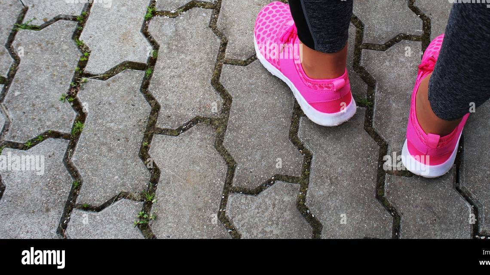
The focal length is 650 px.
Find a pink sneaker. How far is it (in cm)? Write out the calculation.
Pixel: (428, 144)
Opposite edges: (428, 176), (433, 39)
Span in pixels = √((433 - 428)² + (176 - 39)²) = 137 px
Physical span ≈ 19.7 cm
Depth = focal length × physical span / span in pixels = 650 × 19.7 / 137 = 93.5 cm
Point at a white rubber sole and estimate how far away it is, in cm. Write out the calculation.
Pixel: (303, 102)
Opposite edges: (254, 48), (342, 122)
Span in pixels = √((342 - 254)² + (122 - 48)²) = 115 px
Physical span ≈ 17.4 cm
Depth = focal length × physical span / span in pixels = 650 × 17.4 / 115 = 98.3 cm
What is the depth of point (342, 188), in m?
0.953
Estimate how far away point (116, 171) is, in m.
0.968
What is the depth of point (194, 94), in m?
1.028
